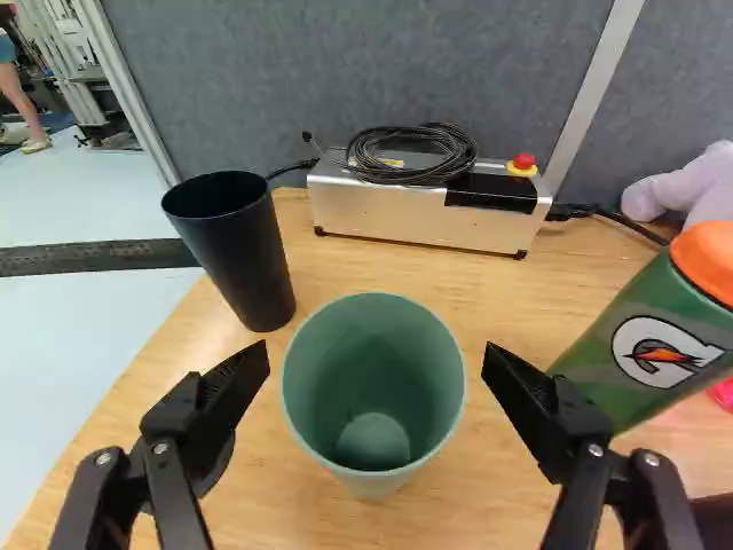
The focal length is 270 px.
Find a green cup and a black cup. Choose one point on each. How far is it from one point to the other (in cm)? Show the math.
Green cup: pixel (372, 384), depth ≈ 22.5 cm
Black cup: pixel (241, 252), depth ≈ 24.1 cm
Gap across the image ≈ 16.1 cm
Depth gap = 24.1 - 22.5 = 1.6 cm
Total distance = √(gap across the image² + depth gap²) = √(16.1² + 1.6²) = 16.2 cm
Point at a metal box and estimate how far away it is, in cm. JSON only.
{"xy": [425, 211], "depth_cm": 40.4}
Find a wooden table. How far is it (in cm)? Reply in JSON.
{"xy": [436, 509], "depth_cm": 22.0}
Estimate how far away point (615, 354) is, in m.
0.187
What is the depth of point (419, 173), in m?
0.372
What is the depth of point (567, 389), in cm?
12.6
